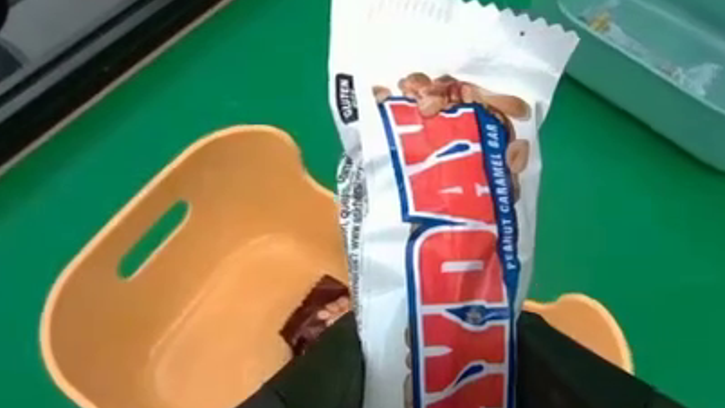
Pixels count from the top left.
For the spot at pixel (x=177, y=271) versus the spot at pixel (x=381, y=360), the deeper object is the spot at pixel (x=177, y=271).
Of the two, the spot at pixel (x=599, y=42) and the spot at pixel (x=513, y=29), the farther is the spot at pixel (x=599, y=42).
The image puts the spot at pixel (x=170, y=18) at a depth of 306 millimetres.
